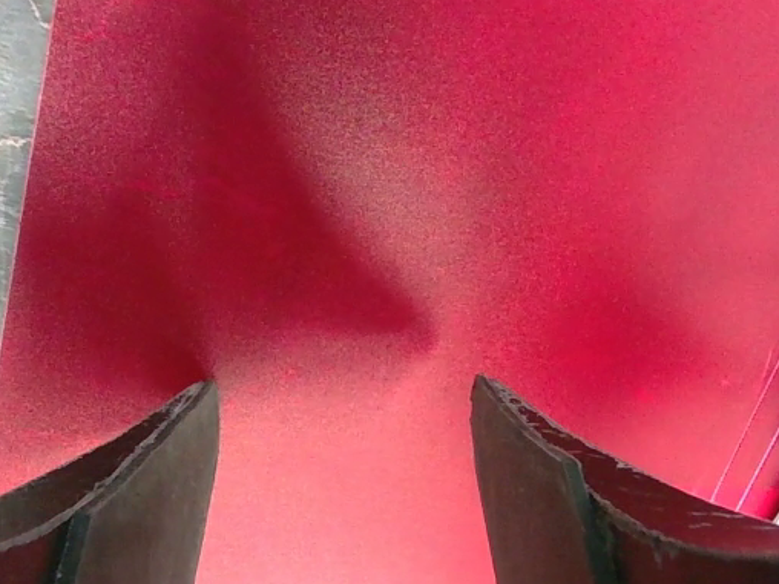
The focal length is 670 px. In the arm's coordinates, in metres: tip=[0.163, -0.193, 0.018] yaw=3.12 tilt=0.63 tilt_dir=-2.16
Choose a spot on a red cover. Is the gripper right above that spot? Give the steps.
Red cover: at (545, 167)
Spot straight below the gripper: (322, 374)
Offset right in the picture ~ 0.058 m
Offset up in the picture ~ 0.047 m
Picture right, in the arm's axes = (cos(yaw), sin(yaw)) = (cos(3.12), sin(3.12)) = (-1.000, 0.022)
Picture up, in the arm's axes = (-sin(yaw), cos(yaw)) = (-0.022, -1.000)
Move = offset right * picture right + offset up * picture up = 0.058 * (-1.000, 0.022) + 0.047 * (-0.022, -1.000) = (-0.059, -0.046) m
Goal = tip + move = (0.163, -0.193) + (-0.059, -0.046) = (0.104, -0.239) m
Length of the move = sqrt((-0.059)**2 + (-0.046)**2) = 0.075 m
Lined up (within 0.02 m)? 0.075 >= 0.02, so no
